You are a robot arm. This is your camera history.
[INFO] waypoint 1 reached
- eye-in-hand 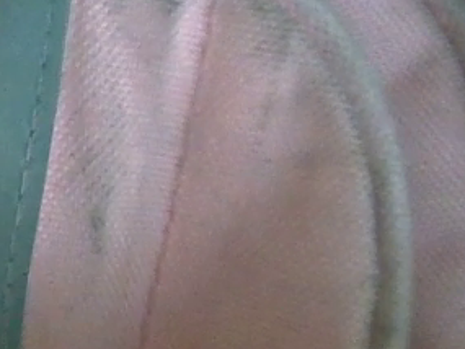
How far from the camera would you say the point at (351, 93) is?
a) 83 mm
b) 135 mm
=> a)
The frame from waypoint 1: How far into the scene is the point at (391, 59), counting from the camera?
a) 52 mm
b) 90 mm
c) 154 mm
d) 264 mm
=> b)
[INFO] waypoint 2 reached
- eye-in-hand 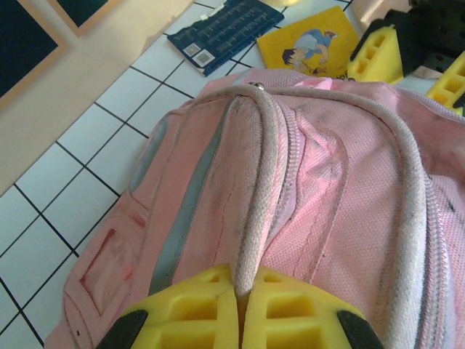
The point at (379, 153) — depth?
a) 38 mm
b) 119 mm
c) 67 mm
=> b)
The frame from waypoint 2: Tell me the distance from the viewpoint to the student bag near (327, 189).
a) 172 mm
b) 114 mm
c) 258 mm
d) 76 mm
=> b)
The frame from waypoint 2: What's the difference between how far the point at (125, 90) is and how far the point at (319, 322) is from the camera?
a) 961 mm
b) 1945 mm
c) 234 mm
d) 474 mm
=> d)
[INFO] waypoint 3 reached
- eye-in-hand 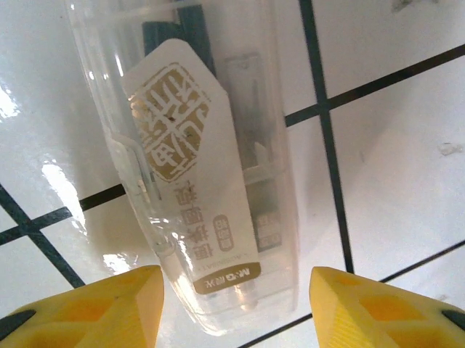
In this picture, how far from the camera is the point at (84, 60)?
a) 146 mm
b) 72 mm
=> b)
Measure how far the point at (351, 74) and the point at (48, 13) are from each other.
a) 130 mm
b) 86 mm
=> b)
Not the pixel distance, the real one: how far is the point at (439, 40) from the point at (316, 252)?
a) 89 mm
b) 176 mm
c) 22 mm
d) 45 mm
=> a)
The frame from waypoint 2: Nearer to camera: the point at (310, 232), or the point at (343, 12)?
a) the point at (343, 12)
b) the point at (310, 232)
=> b)
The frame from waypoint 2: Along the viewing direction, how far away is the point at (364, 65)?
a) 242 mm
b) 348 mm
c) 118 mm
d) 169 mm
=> a)
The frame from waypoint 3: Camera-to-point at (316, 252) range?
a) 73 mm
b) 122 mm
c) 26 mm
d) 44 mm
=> b)
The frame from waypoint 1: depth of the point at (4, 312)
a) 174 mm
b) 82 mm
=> b)
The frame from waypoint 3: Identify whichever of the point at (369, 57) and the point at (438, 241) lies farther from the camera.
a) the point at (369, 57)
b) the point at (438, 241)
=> b)
